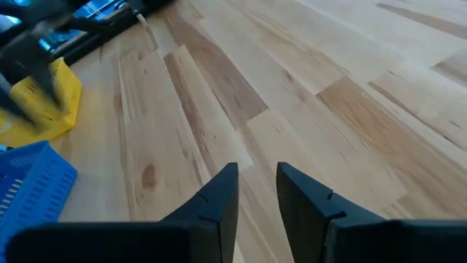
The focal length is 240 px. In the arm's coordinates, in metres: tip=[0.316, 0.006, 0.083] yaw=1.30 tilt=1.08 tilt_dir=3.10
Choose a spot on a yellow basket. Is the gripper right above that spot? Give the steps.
Yellow basket: at (57, 120)
Spot straight below the gripper: (301, 230)
Error right in the picture ~ -0.336 m
Error up in the picture ~ 0.188 m
Picture right, in the arm's axes = (cos(yaw), sin(yaw)) = (cos(1.30), sin(1.30)) = (0.267, 0.964)
Picture up, in the arm's axes = (-sin(yaw), cos(yaw)) = (-0.964, 0.267)
Move = error right * picture right + error up * picture up = -0.336 * (0.267, 0.964) + 0.188 * (-0.964, 0.267) = (-0.271, -0.274) m
New position = tip + move = (0.316, 0.006) + (-0.271, -0.274) = (0.045, -0.268) m
Length of the move = sqrt((-0.271)**2 + (-0.274)**2) = 0.385 m
Lined up (within 0.02 m)? 0.385 >= 0.02, so no
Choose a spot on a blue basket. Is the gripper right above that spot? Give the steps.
Blue basket: at (38, 175)
Spot straight below the gripper: (301, 230)
Error right in the picture ~ -0.267 m
Error up in the picture ~ 0.072 m
Picture right, in the arm's axes = (cos(yaw), sin(yaw)) = (cos(1.30), sin(1.30)) = (0.267, 0.964)
Picture up, in the arm's axes = (-sin(yaw), cos(yaw)) = (-0.964, 0.267)
Move = error right * picture right + error up * picture up = -0.267 * (0.267, 0.964) + 0.072 * (-0.964, 0.267) = (-0.141, -0.238) m
New position = tip + move = (0.316, 0.006) + (-0.141, -0.238) = (0.175, -0.232) m
Length of the move = sqrt((-0.141)**2 + (-0.238)**2) = 0.277 m
Lined up (within 0.02 m)? 0.277 >= 0.02, so no
